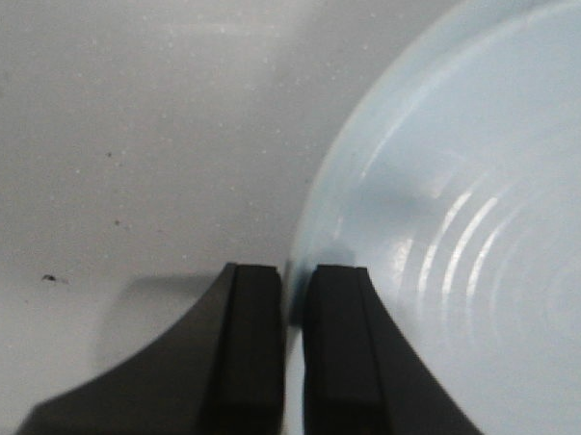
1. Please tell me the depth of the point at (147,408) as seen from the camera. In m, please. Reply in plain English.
The point at (147,408) lies at roughly 0.063 m from the camera.
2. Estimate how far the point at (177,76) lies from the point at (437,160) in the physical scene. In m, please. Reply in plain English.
Going straight from the point at (437,160) to the point at (177,76) covers 0.066 m.
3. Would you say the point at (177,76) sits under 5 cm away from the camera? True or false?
False
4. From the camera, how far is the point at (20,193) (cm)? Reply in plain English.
In this image, the depth of the point at (20,193) is roughly 11.4 cm.
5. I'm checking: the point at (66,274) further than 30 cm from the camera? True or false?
False
